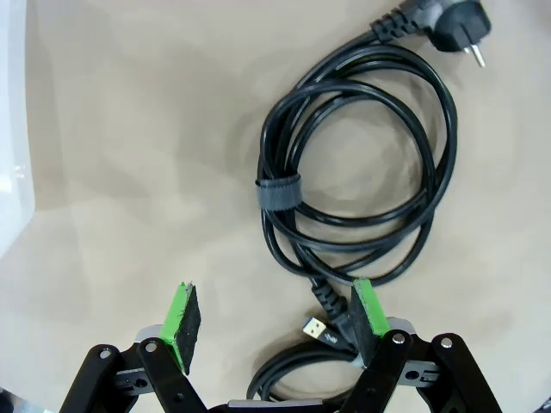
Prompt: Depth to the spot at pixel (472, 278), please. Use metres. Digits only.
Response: 0.204

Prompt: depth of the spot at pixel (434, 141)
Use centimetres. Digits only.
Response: 16.0

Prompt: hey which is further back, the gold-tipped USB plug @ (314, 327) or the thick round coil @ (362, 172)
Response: gold-tipped USB plug

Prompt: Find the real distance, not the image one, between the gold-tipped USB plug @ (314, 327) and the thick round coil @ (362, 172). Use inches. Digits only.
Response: 4.3

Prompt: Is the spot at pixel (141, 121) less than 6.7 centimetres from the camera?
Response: no

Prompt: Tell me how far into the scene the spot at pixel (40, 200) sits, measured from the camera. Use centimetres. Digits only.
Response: 17.0

